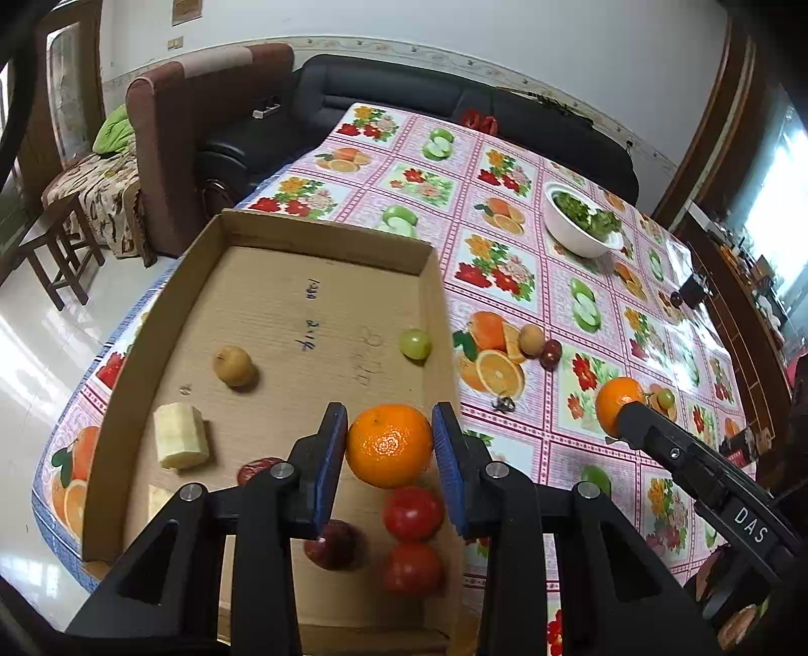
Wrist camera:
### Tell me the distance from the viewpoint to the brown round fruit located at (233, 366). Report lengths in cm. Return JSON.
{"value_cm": 17.3}

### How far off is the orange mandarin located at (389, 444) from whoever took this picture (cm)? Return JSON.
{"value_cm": 10.8}

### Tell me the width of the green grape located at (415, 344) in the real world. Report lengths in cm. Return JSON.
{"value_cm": 2.4}

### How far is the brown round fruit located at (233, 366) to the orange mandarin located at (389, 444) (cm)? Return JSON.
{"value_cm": 11.7}

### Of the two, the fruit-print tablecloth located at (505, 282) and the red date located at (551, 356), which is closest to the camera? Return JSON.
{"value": "red date"}

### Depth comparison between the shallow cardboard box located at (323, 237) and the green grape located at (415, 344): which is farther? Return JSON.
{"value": "shallow cardboard box"}

